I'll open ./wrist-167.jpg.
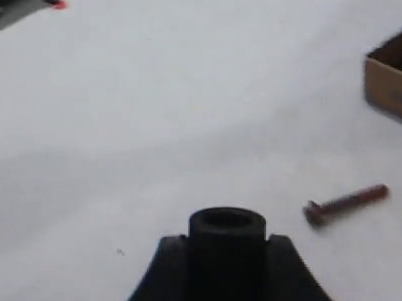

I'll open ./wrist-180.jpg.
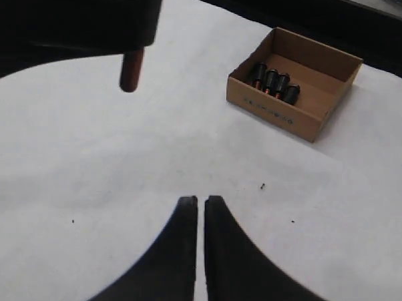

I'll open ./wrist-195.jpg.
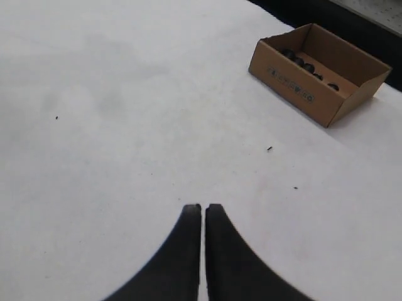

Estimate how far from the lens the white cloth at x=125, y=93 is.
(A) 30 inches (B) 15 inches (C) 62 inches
(B) 15 inches

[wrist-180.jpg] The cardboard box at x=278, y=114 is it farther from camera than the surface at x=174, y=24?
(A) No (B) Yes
(A) No

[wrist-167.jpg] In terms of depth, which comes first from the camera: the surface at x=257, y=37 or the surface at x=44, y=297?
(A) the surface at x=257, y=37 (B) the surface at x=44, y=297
(B) the surface at x=44, y=297

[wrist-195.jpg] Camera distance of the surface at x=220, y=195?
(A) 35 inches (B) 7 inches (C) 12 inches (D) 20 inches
(C) 12 inches

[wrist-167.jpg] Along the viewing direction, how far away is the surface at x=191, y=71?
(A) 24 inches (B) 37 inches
(A) 24 inches

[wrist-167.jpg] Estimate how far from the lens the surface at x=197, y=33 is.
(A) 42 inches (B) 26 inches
(B) 26 inches

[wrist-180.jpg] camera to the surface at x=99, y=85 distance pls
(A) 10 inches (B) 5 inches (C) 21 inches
(C) 21 inches

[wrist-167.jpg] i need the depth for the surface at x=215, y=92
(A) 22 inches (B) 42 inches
(A) 22 inches

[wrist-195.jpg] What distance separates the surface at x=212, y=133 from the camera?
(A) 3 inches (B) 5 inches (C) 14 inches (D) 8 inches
(C) 14 inches

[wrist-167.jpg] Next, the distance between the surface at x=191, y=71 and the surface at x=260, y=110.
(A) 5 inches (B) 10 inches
(A) 5 inches

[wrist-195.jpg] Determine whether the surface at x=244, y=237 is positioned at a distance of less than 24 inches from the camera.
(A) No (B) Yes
(B) Yes

